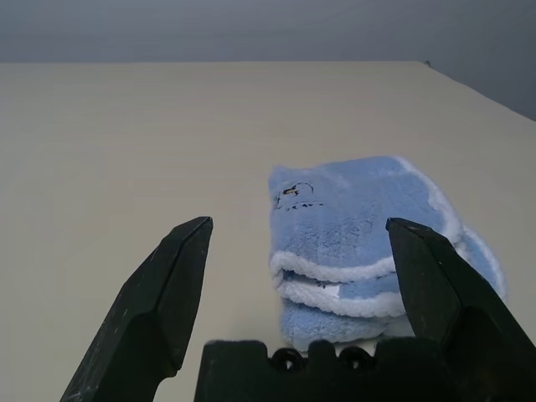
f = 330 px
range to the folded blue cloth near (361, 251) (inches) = 7.1
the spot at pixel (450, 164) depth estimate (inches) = 14.8
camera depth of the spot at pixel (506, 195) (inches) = 12.3
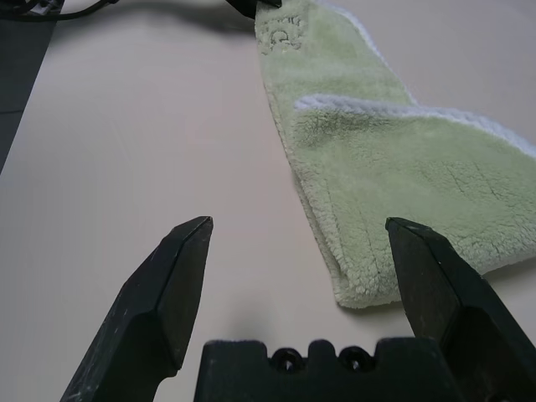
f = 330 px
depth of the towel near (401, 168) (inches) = 8.3
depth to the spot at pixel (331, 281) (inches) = 7.3
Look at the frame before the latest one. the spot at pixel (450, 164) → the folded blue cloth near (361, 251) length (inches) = 10.3
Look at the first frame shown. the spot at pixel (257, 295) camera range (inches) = 8.2
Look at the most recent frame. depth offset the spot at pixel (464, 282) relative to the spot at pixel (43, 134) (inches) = -5.9
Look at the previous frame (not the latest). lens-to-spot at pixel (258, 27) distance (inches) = 30.9
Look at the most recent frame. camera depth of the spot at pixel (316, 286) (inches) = 7.2
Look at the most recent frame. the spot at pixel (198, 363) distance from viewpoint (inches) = 6.0
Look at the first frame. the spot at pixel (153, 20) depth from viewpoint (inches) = 30.2
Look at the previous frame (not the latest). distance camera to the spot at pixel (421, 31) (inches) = 31.8
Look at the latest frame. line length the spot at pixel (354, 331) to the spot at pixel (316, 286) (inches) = 1.2
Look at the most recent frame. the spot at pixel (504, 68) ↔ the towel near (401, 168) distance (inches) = 10.2
